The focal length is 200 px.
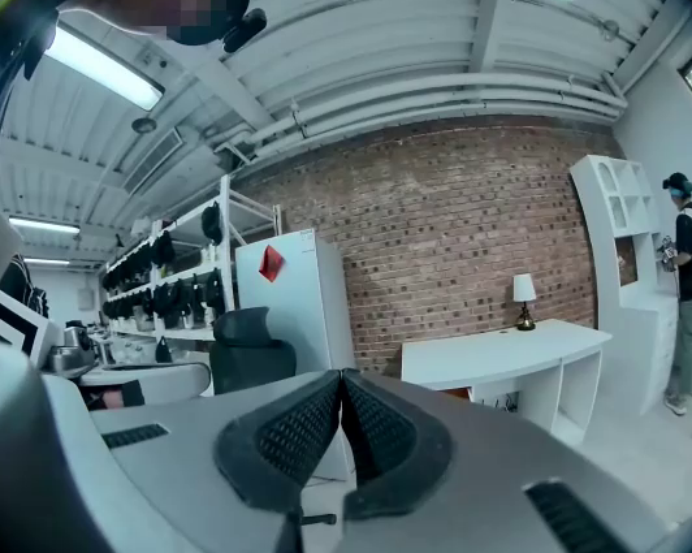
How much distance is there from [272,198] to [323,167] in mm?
523

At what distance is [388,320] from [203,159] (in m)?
2.023

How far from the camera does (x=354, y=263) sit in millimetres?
1409

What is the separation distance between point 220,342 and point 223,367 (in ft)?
0.415

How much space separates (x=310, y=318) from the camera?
873mm

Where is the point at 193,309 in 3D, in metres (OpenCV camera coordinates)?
(-1.003, 0.217, 1.091)

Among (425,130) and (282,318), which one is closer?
(282,318)

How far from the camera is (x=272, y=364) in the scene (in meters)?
0.713

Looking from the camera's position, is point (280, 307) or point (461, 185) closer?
point (280, 307)

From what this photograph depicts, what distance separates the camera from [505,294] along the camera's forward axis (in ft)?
3.687

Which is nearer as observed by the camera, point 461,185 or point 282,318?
point 282,318

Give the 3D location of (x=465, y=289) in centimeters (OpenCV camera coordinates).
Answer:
(80.8, 9.1, 120.6)

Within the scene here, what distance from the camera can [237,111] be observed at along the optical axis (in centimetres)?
105.6

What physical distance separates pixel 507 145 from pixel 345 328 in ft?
6.070

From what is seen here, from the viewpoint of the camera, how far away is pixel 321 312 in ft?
2.834

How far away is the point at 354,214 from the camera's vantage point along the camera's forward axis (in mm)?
1406

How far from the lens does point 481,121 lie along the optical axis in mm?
1118

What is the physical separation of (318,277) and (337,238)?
0.642 m

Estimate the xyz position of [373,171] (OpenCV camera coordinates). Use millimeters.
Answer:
(211, -800, 1363)

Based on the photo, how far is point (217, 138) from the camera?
4.204 ft

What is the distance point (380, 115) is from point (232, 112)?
3.973 ft
